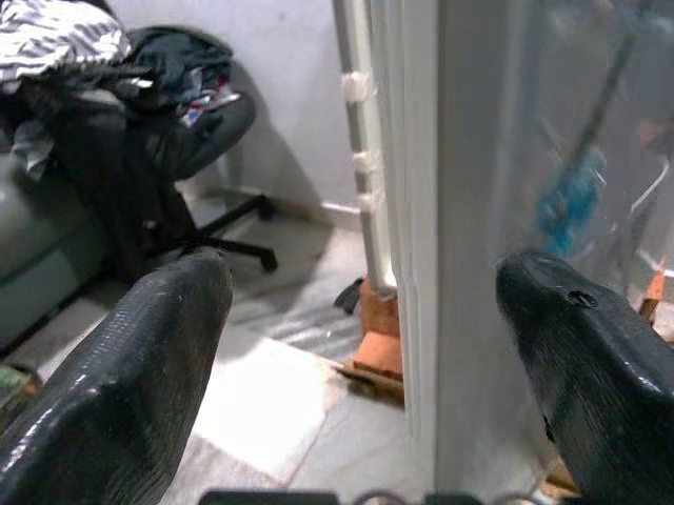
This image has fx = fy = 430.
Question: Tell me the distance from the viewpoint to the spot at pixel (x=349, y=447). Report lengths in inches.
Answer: 33.8

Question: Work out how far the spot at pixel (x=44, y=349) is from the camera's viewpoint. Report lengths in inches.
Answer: 45.9

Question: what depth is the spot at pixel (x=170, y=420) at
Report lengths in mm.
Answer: 69

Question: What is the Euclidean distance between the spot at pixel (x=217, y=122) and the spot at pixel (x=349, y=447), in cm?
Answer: 80.3

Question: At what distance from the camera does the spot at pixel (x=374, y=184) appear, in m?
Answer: 0.713

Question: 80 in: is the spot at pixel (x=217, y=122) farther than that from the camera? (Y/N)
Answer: N

